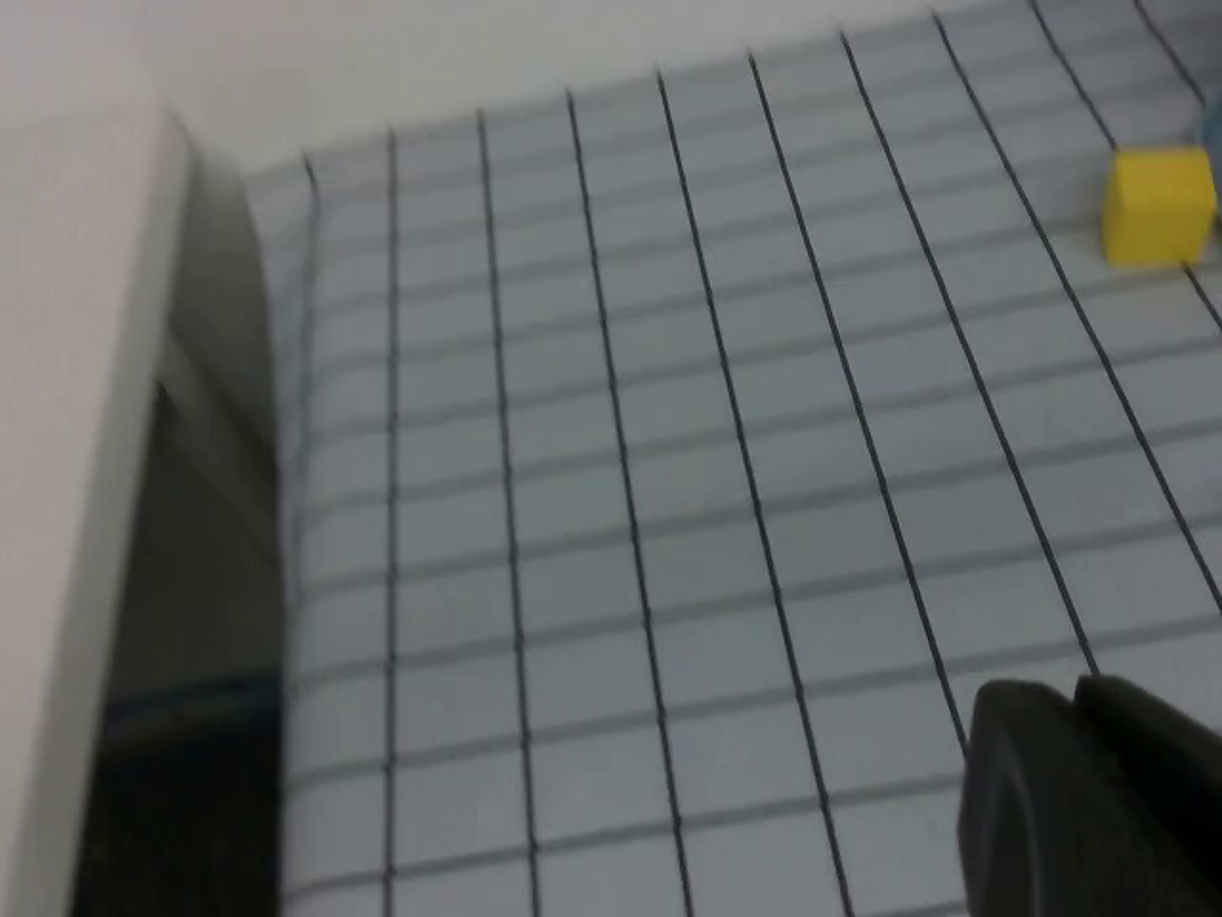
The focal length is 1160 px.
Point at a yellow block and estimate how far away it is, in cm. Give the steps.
Pixel: (1161, 205)
Opposite edges: (1158, 148), (1158, 266)
Apparent span = 266 - 148 = 118 px
True span: about 5.1 cm
Depth = focal length * true span / apparent span = 1160 * 5.1 / 118 = 50.1 cm
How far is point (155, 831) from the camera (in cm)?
117.1
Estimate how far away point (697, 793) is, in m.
0.40
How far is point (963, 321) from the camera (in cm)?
51.2
